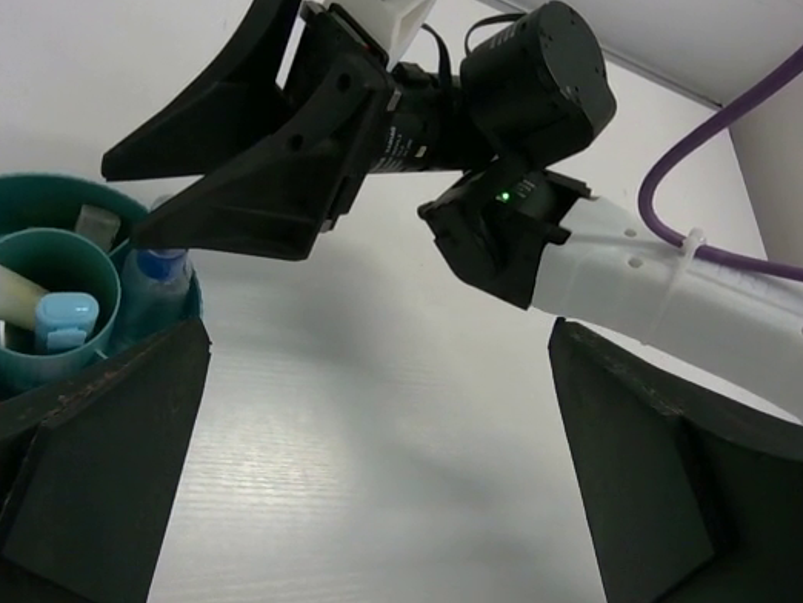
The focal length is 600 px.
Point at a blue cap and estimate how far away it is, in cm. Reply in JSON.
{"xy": [65, 313], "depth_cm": 26.1}
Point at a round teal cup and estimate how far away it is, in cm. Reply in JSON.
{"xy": [57, 259], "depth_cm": 29.5}
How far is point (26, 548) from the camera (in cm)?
7.8
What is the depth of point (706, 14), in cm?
86.6
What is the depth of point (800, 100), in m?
0.928
